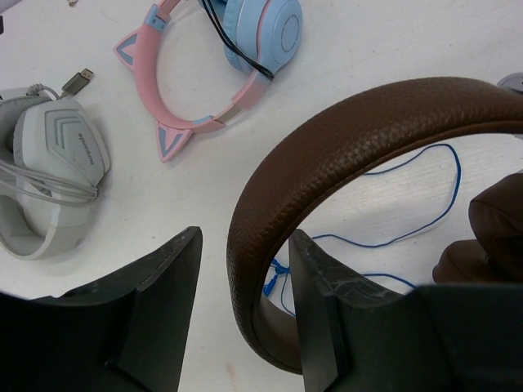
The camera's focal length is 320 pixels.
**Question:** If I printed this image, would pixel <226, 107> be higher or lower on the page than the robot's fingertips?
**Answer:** Pixel <226, 107> is higher in the image.

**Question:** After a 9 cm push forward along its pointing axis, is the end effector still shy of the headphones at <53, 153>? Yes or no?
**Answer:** yes

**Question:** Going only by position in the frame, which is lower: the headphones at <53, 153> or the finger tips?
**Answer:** The finger tips are lower in the frame.

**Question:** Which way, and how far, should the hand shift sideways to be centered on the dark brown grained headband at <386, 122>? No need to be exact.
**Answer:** Best guess: 4 cm to the right.

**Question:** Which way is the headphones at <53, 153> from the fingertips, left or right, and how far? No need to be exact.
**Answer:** Close to 21 cm to the left.

